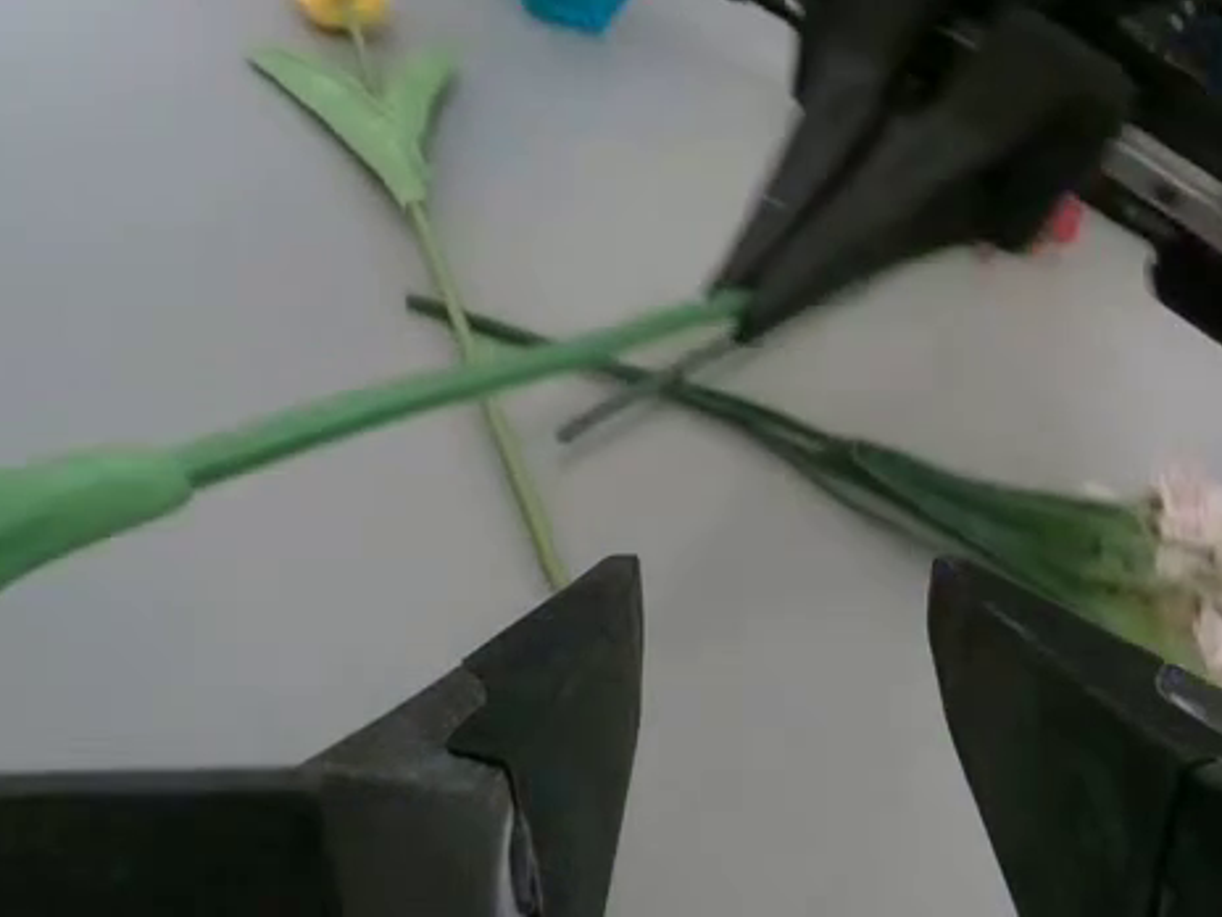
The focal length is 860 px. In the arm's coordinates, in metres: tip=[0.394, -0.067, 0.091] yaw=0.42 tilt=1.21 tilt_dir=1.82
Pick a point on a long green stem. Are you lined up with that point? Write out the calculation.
Long green stem: pixel (509, 454)
Going straight down, the gripper lands at: (572, 860)
Error right in the image ≈ -0.032 m
Error up in the image ≈ 0.098 m
Image right, in the arm's axes = (cos(yaw), sin(yaw)) = (cos(0.42), sin(0.42)) = (0.913, 0.408)
Image up, in the arm's axes = (-sin(yaw), cos(yaw)) = (-0.408, 0.913)
Move = error right * image right + error up * image up = -0.032 * (0.913, 0.408) + 0.098 * (-0.408, 0.913) = (-0.069, 0.076) m
Target = tip + move = (0.394, -0.067) + (-0.069, 0.076) = (0.325, 0.009) m
Distance to move = sqrt((-0.069)^2 + 0.076^2) = 0.103 m
Lined up (within 0.02 m)? 0.103 >= 0.02, so no
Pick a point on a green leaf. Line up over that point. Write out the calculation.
Green leaf: pixel (380, 125)
Going straight down, the gripper lands at: (572, 860)
Error right in the image ≈ -0.103 m
Error up in the image ≈ 0.219 m
Image right, in the arm's axes = (cos(yaw), sin(yaw)) = (cos(0.42), sin(0.42)) = (0.913, 0.408)
Image up, in the arm's axes = (-sin(yaw), cos(yaw)) = (-0.408, 0.913)
Move = error right * image right + error up * image up = -0.103 * (0.913, 0.408) + 0.219 * (-0.408, 0.913) = (-0.183, 0.158) m
Target = tip + move = (0.394, -0.067) + (-0.183, 0.158) = (0.211, 0.091) m
Distance to move = sqrt((-0.183)^2 + 0.158^2) = 0.242 m
Lined up before moving (within 0.02 m)? 0.242 >= 0.02, so no
